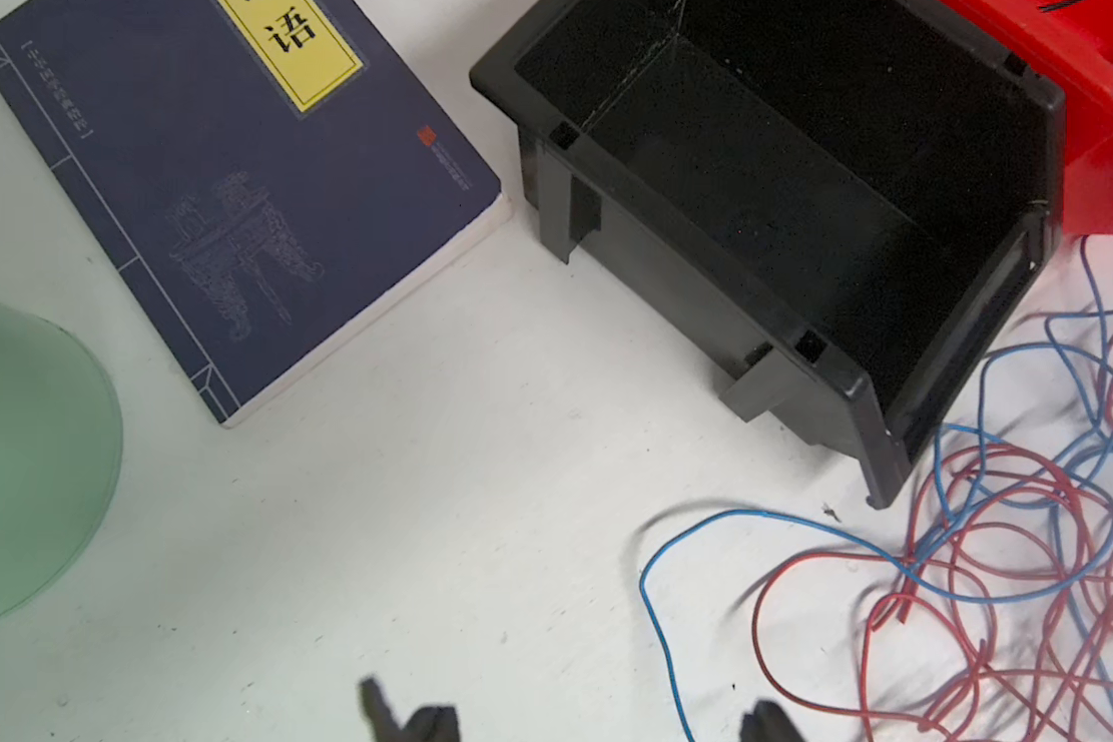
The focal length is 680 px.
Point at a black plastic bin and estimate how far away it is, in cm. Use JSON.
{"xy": [790, 146], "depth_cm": 28.2}
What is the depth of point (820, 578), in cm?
24.3
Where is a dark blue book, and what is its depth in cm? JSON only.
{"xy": [276, 183], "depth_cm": 25.5}
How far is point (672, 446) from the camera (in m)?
0.251
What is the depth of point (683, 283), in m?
0.221
